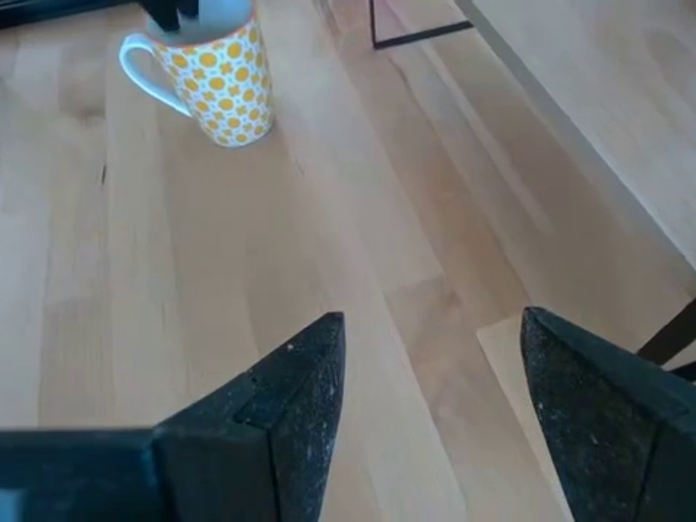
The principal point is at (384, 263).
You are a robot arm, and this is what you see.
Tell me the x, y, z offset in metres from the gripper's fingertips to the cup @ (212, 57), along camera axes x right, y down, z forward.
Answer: (-0.134, -0.166, 0.230)
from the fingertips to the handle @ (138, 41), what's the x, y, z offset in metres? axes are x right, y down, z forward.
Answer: (-0.192, -0.181, 0.237)
